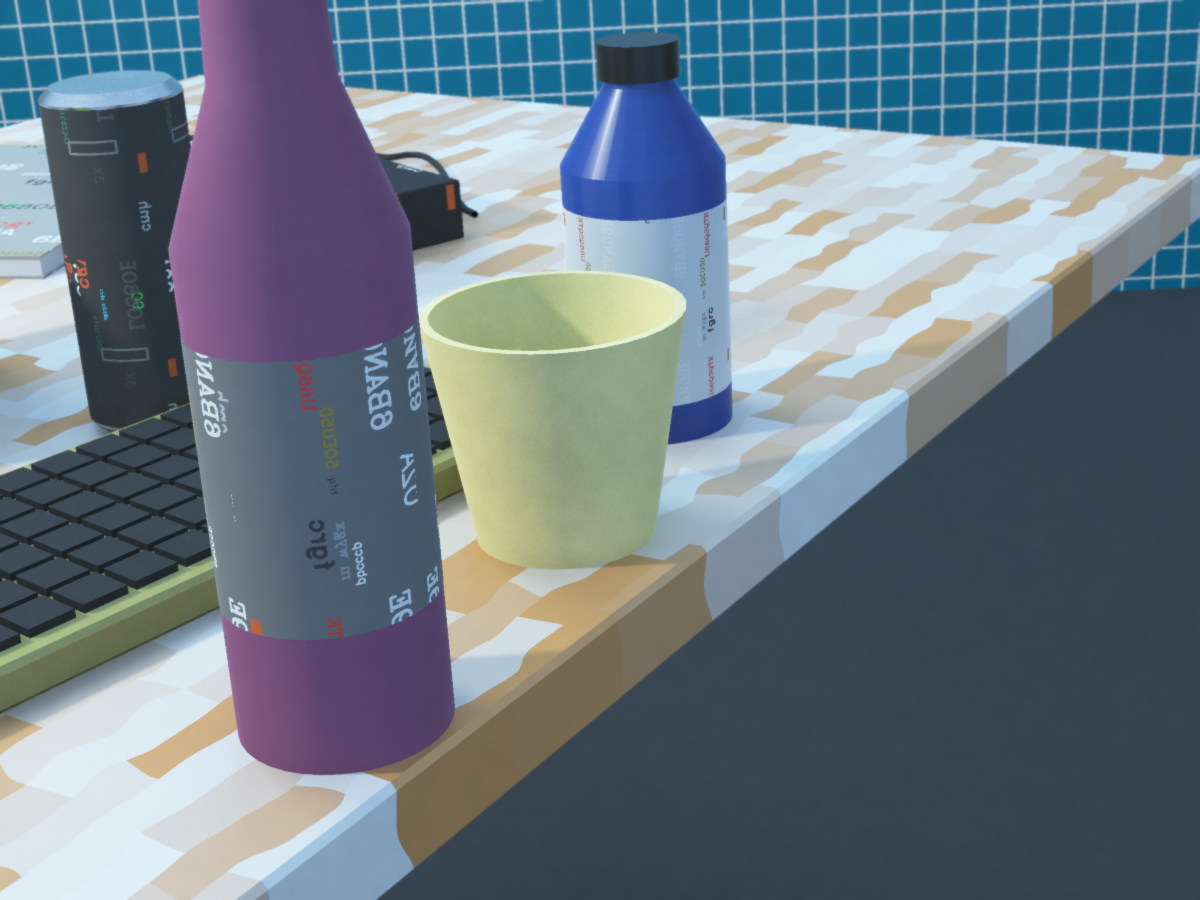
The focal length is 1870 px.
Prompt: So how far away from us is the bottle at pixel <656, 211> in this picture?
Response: Around 0.661 m.

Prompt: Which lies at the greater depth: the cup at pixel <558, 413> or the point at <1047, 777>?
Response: The point at <1047, 777>.

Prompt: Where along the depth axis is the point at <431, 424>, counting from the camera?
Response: Around 0.679 m.

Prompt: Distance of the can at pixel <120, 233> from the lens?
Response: Around 0.695 m.

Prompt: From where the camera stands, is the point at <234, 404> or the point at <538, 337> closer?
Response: The point at <234, 404>.

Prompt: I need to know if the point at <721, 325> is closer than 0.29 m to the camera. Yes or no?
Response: No.

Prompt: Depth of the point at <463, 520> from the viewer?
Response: Around 0.640 m.

